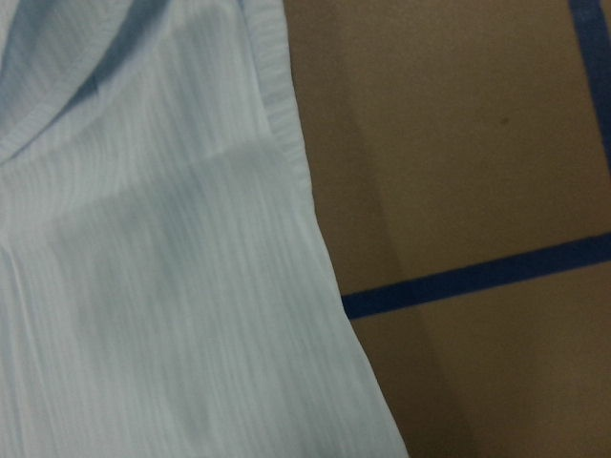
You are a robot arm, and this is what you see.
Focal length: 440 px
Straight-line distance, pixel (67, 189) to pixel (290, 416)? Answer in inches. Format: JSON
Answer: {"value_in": 5.0}
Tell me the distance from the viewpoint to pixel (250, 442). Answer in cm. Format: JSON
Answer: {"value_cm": 16.6}
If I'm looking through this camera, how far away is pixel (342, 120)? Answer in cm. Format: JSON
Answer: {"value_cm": 16.5}
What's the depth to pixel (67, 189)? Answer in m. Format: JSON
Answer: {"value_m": 0.182}
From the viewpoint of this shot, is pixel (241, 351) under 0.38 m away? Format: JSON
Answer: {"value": true}
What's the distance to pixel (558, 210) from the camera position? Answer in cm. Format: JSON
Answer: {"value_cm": 15.6}
